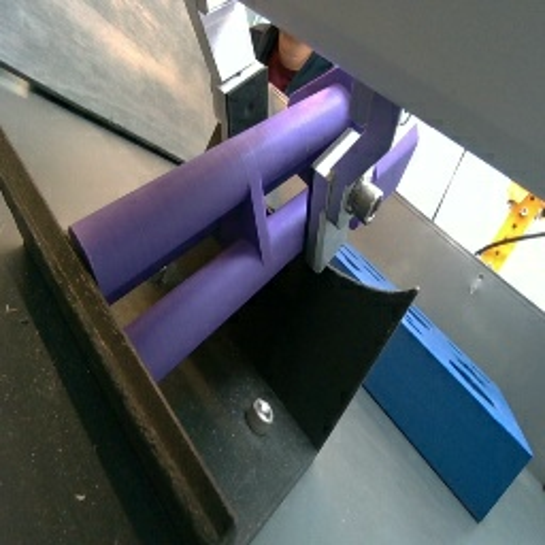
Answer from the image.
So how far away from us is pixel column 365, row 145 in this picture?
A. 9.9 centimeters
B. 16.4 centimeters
A.
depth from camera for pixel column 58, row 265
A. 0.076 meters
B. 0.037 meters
A.
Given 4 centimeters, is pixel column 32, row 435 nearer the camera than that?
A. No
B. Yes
A.
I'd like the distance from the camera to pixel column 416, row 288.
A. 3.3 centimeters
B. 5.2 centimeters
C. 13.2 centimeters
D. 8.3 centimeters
C.
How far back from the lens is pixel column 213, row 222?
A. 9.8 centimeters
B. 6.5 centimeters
A.
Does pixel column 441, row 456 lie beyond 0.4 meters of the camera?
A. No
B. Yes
A.
